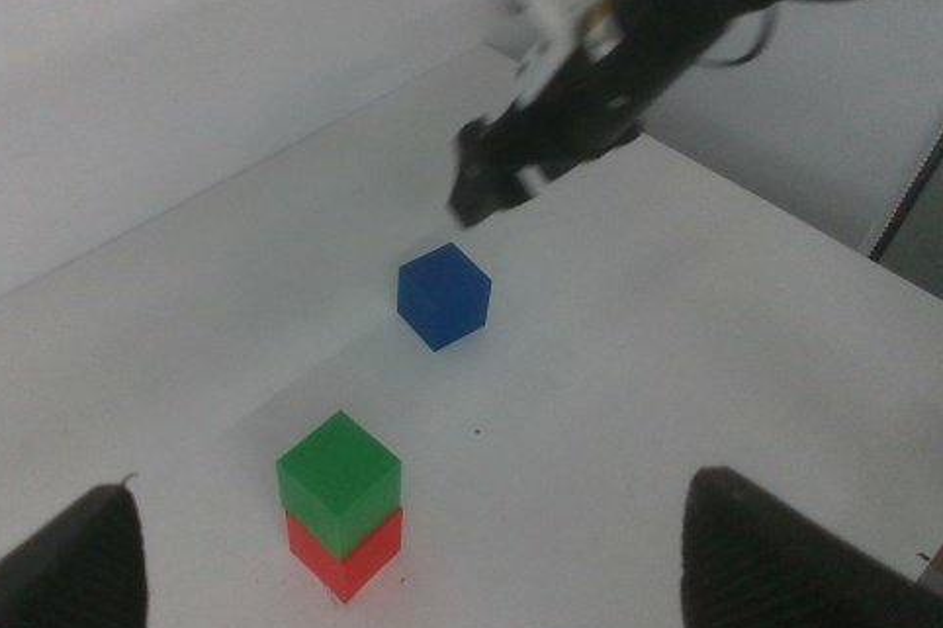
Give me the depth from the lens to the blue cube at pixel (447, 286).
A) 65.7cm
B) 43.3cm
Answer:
A)
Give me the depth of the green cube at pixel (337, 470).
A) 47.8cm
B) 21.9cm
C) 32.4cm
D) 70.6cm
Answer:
A)
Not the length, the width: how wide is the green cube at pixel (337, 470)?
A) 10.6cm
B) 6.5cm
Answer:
B)
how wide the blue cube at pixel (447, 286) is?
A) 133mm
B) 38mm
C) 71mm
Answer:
C)
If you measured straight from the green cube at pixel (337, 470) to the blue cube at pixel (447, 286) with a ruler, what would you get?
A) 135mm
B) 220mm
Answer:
B)
